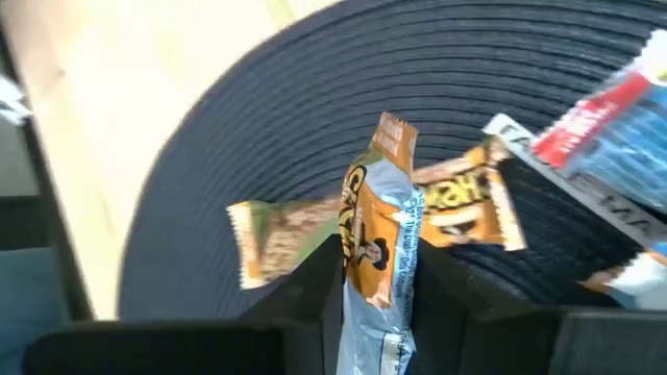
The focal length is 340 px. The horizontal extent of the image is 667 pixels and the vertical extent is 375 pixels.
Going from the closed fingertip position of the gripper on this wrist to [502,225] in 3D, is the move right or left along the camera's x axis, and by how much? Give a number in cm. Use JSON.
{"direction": "right", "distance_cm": 4.5}

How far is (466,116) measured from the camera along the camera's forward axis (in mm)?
129

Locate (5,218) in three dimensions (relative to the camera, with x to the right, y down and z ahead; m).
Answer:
(-0.266, 0.024, 0.267)

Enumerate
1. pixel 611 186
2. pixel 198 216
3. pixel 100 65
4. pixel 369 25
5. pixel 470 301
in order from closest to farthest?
pixel 470 301 → pixel 611 186 → pixel 369 25 → pixel 198 216 → pixel 100 65

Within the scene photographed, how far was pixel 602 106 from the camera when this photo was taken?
91 millimetres

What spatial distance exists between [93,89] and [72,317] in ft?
0.545

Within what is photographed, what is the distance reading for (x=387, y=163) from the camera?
0.273ft

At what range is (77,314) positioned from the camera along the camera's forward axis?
0.796ft

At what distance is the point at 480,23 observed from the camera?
12.6 cm

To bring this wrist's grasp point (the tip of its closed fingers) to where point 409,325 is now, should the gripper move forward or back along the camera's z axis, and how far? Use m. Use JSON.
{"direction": "back", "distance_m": 0.022}

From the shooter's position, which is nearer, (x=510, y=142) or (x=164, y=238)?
(x=510, y=142)

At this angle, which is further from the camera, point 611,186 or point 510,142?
point 510,142

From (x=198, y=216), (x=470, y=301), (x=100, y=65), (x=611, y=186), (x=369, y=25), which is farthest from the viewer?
(x=100, y=65)

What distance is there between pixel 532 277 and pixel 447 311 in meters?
0.070

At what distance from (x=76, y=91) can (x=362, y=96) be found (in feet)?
0.736

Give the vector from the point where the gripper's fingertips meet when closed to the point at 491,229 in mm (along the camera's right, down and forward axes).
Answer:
(42, -4, 6)

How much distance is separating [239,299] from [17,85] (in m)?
0.270

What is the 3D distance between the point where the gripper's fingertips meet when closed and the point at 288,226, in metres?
0.047

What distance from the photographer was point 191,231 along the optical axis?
191 millimetres

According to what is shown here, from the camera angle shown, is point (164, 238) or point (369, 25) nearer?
point (369, 25)

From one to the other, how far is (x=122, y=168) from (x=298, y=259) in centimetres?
15.5

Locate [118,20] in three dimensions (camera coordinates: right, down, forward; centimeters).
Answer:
(-14.6, -11.2, 22.2)

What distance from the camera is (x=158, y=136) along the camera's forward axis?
0.674 ft

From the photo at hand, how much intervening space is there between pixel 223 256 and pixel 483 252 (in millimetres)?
129

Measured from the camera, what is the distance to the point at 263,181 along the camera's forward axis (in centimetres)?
16.9

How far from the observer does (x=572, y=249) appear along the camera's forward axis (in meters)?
0.112

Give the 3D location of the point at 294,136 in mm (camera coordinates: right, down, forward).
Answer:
(-21, -24, 161)
